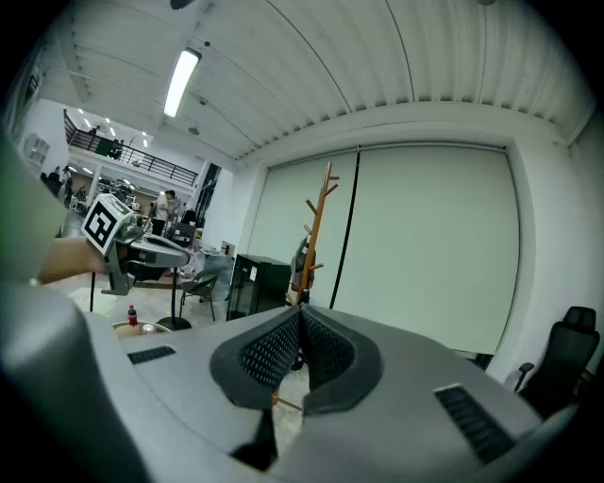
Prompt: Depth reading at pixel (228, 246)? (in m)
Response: 2.65

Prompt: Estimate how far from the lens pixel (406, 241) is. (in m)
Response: 1.15

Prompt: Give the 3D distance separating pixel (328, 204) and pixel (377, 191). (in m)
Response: 0.60

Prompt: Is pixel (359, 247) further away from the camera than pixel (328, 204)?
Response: No.

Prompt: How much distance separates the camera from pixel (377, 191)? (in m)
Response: 1.38

